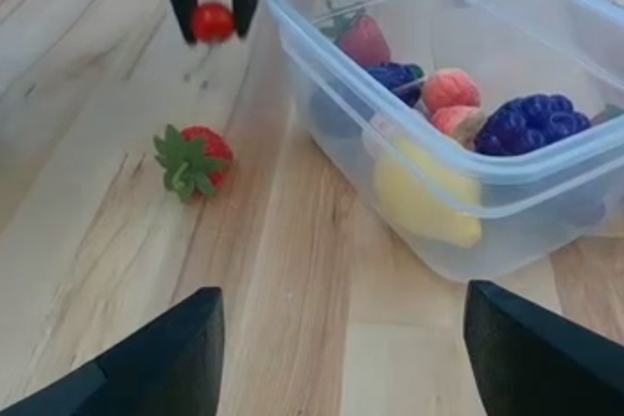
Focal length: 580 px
<question>After a left-right flip of the image, is the tupperware to the right or left of the red cherry @ (212, 24)?</question>
<answer>Left</answer>
<question>A case fits the strawberry @ (196, 156) snugly. Would there be room to spare if the tupperware were put in it instead?</question>
<answer>No</answer>
<question>Should I tell someone to clear more table space for the strawberry @ (196, 156) than for the tupperware?</question>
<answer>No</answer>
<question>If the image is cropped to the columns between its left edge and the pink fruit @ (450, 88)'s center, is the strawberry @ (196, 156)'s center inside the crop?</question>
<answer>Yes</answer>
<question>After the tupperware and the red cherry @ (212, 24) trade places, the tupperware ends up on which side of where it started in the image, right or left?</question>
<answer>Left</answer>
